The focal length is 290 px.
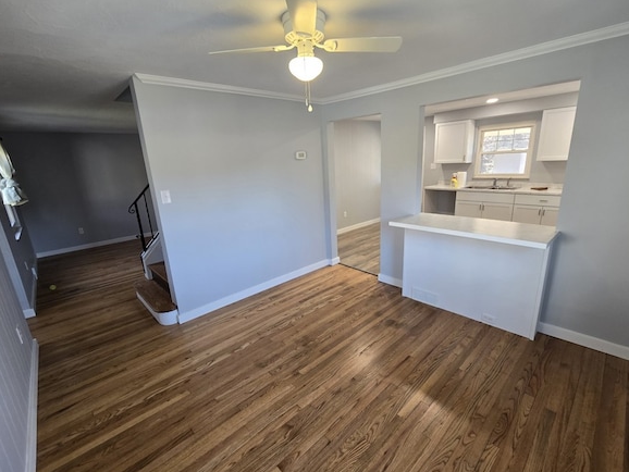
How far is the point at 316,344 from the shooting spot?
2.50 metres

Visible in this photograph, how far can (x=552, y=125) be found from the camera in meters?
4.22

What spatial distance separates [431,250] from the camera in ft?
9.52

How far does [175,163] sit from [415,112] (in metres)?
2.40

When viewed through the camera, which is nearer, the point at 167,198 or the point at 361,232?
the point at 167,198

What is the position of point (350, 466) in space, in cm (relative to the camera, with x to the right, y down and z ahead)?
(19, 123, 150)

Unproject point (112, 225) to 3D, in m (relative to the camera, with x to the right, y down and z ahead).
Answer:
(-4.36, -0.22, 6.22)

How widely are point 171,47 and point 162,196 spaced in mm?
1229

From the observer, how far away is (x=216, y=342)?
261 cm

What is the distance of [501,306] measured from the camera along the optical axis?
2504 millimetres

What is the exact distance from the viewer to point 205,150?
2.83 metres

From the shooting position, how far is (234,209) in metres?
3.15

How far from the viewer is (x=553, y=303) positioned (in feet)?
7.86

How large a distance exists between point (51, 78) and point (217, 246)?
1.90 meters

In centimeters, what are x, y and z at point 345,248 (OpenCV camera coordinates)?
(55, 22, 503)

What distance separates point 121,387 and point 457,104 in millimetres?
5469

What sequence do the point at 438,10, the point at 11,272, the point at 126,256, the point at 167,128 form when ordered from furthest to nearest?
the point at 126,256, the point at 11,272, the point at 167,128, the point at 438,10

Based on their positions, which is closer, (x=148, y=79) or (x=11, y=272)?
(x=148, y=79)

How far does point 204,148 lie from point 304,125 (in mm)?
1350

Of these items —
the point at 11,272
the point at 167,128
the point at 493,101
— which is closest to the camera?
the point at 167,128

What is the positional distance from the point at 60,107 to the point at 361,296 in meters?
4.11

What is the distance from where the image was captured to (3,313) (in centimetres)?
191
